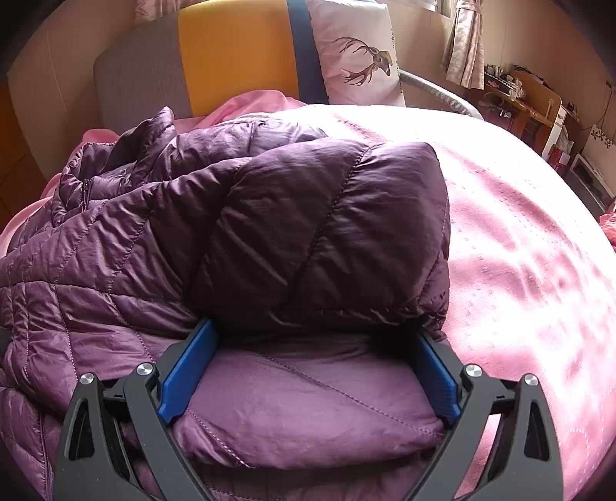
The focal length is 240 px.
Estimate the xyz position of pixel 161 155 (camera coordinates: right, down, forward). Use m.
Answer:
(-0.114, -0.079, 0.146)

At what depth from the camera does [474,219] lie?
14.6 centimetres

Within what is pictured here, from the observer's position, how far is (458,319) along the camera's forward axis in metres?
0.109

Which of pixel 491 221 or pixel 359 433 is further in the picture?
pixel 491 221

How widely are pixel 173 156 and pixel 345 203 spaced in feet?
0.454

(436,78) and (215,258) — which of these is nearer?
(215,258)

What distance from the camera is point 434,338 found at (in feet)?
0.299

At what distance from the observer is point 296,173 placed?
95mm

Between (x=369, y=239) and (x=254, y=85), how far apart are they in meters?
0.825

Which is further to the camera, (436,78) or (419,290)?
(436,78)

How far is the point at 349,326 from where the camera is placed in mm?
94

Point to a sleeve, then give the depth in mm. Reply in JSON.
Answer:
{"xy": [327, 231], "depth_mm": 92}

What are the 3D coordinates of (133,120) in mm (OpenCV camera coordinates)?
(-627, -493, 570)

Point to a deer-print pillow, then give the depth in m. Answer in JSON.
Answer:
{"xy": [357, 58], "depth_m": 0.546}

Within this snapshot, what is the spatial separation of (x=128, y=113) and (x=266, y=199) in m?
0.916

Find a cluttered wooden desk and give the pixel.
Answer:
[519,100]

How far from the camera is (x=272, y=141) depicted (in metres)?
0.143

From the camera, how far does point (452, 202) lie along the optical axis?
15.6 cm

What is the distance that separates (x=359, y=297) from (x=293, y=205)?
4.5cm

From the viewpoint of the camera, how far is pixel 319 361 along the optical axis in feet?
0.304
